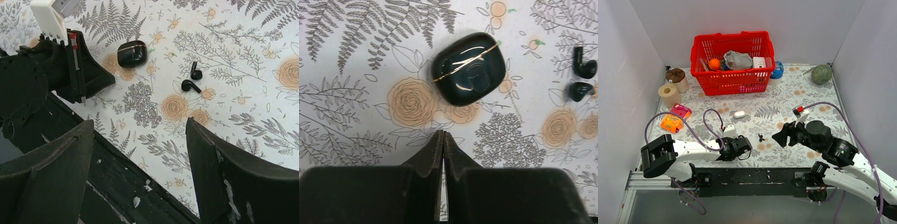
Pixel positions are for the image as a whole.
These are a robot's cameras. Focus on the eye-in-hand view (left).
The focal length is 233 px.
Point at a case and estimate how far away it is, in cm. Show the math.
Pixel: (132, 53)
Edge pixels: (117, 57), (147, 50)
Size in the image = sqrt((147 - 117)^2 + (57 - 50)^2) = 31 px
Actual size ≈ 5.3 cm
Distance from the camera = focal length * actual size / size in the image = 233 * 5.3 / 31 = 39.8 cm
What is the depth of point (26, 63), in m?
0.210
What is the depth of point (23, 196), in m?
0.061
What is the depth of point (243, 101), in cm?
32.4
